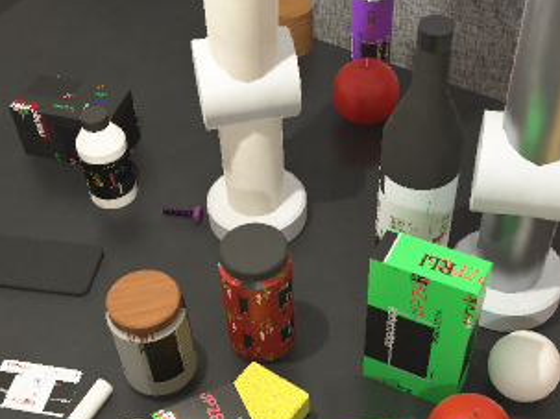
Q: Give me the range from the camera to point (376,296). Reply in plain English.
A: Its depth is about 723 mm.
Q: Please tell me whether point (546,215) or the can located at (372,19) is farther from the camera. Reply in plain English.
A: The farther one is the can located at (372,19).
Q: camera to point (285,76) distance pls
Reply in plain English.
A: Around 802 mm.
